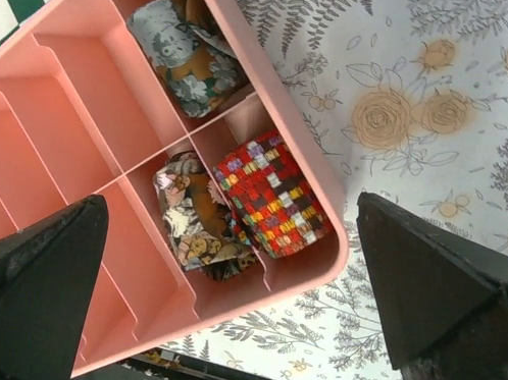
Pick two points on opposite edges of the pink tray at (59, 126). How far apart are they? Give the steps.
Physical span ≈ 23.4 cm
Opposite edges: (28, 22), (210, 325)
Span in the image = √((210 - 28)² + (325 - 22)²) = 353 px
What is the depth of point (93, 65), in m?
0.34
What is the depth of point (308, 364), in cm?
36.9
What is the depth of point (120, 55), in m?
0.36
